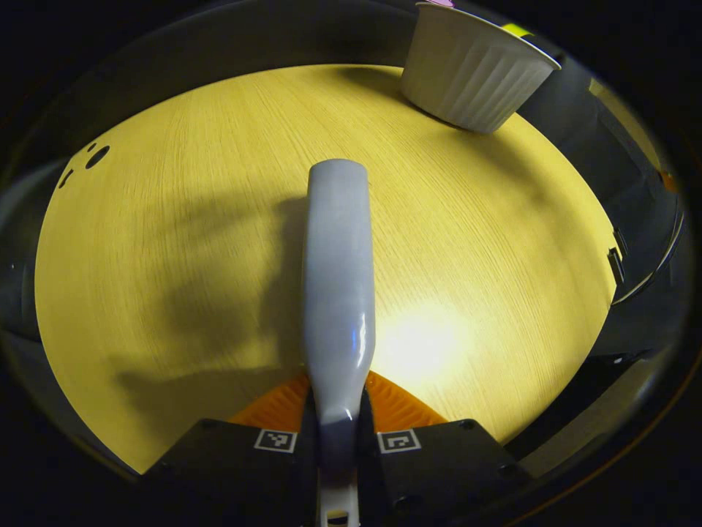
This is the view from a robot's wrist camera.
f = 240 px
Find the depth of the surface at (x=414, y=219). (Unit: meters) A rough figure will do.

0.16 m

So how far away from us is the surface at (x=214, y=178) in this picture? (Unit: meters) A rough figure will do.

0.15 m

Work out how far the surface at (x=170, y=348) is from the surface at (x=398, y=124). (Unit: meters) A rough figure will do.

0.29 m

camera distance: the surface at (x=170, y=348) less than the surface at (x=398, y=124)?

yes

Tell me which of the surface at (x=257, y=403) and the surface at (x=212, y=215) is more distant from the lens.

the surface at (x=212, y=215)

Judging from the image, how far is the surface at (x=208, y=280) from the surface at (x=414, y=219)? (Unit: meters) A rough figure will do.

0.15 m

